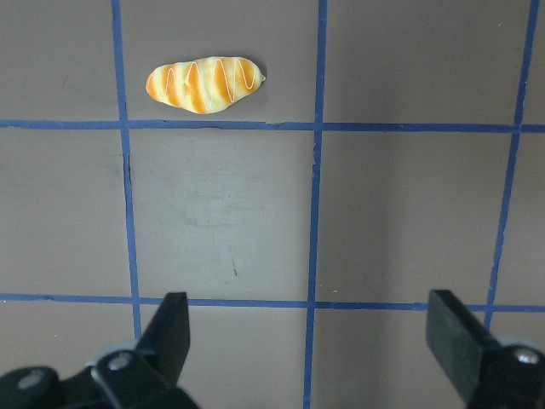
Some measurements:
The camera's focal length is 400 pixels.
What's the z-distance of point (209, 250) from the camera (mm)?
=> 529 mm.
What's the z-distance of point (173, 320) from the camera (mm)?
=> 121 mm.
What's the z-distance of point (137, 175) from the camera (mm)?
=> 508 mm.
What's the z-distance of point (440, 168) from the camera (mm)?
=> 495 mm.
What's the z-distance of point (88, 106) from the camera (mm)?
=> 489 mm.
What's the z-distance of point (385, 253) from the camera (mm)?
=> 523 mm.
